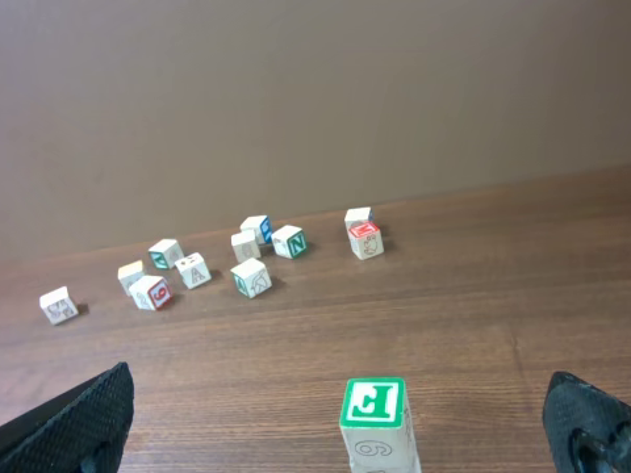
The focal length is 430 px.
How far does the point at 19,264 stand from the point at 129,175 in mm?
284

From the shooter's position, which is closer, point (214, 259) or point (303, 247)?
point (303, 247)

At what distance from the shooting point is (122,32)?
0.56 meters

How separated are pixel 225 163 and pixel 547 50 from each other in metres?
0.45

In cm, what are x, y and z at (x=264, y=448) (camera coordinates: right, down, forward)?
(-3.5, 15.0, 30.3)

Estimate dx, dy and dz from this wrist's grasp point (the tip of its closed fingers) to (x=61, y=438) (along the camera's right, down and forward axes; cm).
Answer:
(-4.8, -0.1, -2.1)

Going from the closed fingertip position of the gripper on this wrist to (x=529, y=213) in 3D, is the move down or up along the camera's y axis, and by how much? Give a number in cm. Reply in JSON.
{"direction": "up", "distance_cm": 6.2}

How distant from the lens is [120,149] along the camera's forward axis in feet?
2.10

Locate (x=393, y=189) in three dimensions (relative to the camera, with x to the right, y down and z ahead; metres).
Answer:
(0.115, -0.068, 0.618)

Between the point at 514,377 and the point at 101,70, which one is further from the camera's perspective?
the point at 101,70

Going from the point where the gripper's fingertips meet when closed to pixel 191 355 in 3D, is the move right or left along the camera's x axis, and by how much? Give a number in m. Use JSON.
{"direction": "left", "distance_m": 0.124}

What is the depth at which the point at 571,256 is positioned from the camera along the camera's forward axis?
16.06 inches

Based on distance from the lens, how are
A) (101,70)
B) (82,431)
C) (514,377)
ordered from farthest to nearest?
(101,70) → (514,377) → (82,431)

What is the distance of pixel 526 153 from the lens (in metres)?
0.57

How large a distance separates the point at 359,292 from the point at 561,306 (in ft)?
0.62

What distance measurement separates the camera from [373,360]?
352 mm

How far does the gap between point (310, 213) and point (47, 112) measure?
0.40 meters

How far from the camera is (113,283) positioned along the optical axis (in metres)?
0.60

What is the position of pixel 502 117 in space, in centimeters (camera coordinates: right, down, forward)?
(24.8, -15.7, 54.8)

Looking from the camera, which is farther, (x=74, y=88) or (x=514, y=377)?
(x=74, y=88)

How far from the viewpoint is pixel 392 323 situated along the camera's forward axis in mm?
386

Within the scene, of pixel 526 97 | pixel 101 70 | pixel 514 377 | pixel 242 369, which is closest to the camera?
pixel 514 377

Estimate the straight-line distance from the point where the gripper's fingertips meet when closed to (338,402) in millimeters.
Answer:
246

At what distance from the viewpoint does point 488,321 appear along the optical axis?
35.8cm

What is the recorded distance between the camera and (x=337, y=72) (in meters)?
0.55

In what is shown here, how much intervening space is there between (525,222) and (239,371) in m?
0.35

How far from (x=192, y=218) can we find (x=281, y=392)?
0.41m
